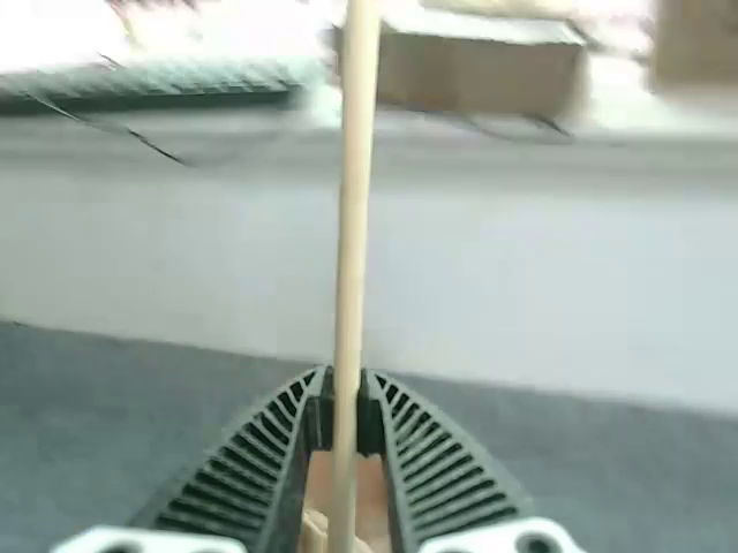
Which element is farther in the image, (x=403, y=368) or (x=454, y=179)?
(x=403, y=368)

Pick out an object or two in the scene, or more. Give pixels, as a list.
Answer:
- brownish box (479, 65)

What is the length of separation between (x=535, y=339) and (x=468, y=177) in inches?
6.76

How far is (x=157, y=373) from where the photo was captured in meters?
0.573

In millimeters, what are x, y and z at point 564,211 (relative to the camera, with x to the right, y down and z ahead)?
(149, -54, 424)

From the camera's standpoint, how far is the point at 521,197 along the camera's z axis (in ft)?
1.406

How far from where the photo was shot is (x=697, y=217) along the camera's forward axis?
401mm

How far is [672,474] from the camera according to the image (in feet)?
1.350

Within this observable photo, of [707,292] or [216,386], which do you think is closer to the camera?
[707,292]

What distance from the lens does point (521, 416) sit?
478 millimetres

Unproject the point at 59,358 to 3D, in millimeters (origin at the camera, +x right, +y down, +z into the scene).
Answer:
(-379, 96, 613)

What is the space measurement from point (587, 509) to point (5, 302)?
73.9cm

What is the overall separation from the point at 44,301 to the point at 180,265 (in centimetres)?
23.5

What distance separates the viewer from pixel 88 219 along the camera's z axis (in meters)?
0.587

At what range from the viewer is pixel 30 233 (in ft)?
2.040

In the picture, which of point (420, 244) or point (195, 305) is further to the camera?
point (195, 305)

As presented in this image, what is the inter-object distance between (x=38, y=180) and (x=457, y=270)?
47.4 centimetres

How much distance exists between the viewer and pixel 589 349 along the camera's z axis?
488mm
